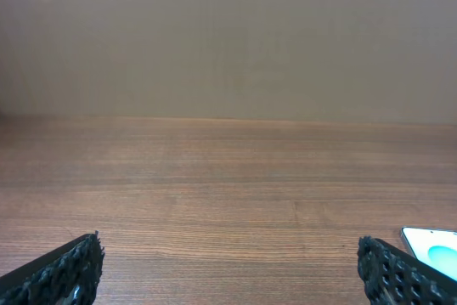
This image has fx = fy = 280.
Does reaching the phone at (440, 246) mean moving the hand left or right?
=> right
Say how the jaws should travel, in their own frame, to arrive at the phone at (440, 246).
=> 23.2 cm to the right, 15.9 cm down, 16.0 cm forward
